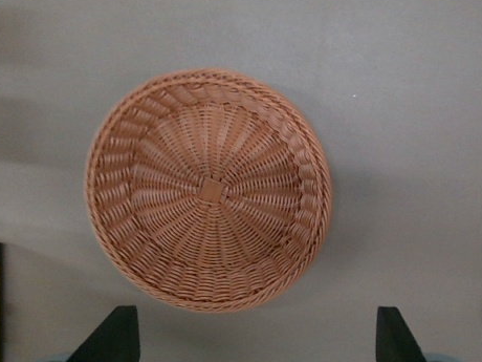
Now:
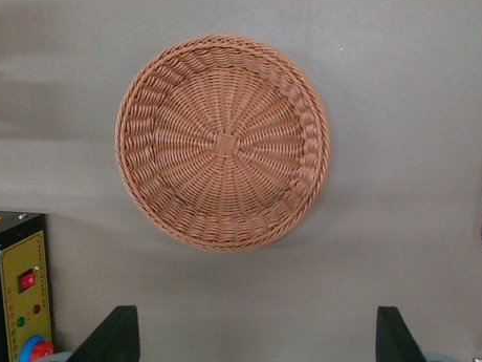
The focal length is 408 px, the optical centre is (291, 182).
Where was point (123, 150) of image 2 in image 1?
[92, 188]
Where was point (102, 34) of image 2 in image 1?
[83, 50]
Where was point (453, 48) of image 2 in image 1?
[481, 108]
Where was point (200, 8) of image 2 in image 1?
[198, 33]
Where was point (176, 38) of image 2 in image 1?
[167, 63]
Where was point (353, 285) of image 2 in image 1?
[341, 356]
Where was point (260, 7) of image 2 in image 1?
[266, 39]
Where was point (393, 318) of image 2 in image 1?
on the gripper
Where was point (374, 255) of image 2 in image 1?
[368, 325]
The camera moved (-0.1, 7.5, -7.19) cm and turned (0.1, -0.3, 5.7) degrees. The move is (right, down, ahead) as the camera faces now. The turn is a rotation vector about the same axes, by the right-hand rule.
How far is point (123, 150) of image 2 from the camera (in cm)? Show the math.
Same point in image 1: (92, 188)
Lens distortion: small
With the camera's turn undone = (92, 188) rotated by (-0.1, 0.3, -5.7) degrees = (96, 208)
Parallax in y = 208 − 150 = 58 px
Pixels from centre = 208 − 182 = 26 px
Depth = (focal length × move down − pixels from centre × move ahead) ÷ parallax = (408 × 7.5 − 26 × (-7.19)) ÷ 58 = (3060 − (-186.94)) ÷ 58 = 3246.94 ÷ 58 = 56.0 cm
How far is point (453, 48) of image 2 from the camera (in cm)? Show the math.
Same point in image 1: (481, 108)
Lens distortion: small
With the camera's turn undone = (481, 108) rotated by (-0.1, 0.3, -5.7) degrees = (475, 90)
Parallax in y = 90 − 48 = 42 px
Pixels from centre = 90 − 182 = -92 px
Depth = (focal length × move down − pixels from centre × move ahead) ÷ parallax = (408 × 7.5 − (-92) × (-7.19)) ÷ 42 = (3060 − 661.48) ÷ 42 = 2398.52 ÷ 42 = 57.1 cm
